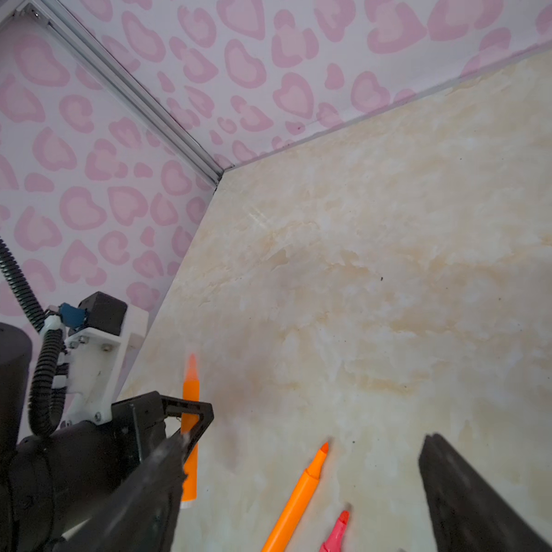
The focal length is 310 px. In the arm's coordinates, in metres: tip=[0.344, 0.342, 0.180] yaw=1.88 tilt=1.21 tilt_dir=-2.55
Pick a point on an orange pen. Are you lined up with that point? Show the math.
Orange pen: pixel (310, 484)
Spot straight below the gripper: (449, 492)
Gap right in the image ≈ -0.104 m
Gap up in the image ≈ 0.010 m
Image right, in the arm's axes = (cos(yaw), sin(yaw)) = (cos(1.88), sin(1.88)) = (-0.304, 0.953)
Image up, in the arm's axes = (-sin(yaw), cos(yaw)) = (-0.953, -0.304)
Move = gap right * image right + gap up * image up = -0.104 * (-0.304, 0.953) + 0.010 * (-0.953, -0.304) = (0.022, -0.102) m
Goal = tip + move = (0.344, 0.342) + (0.022, -0.102) = (0.366, 0.240) m
Distance to move = sqrt(0.022^2 + (-0.102)^2) = 0.104 m
Lined up (within 0.02 m)? 0.104 >= 0.02, so no
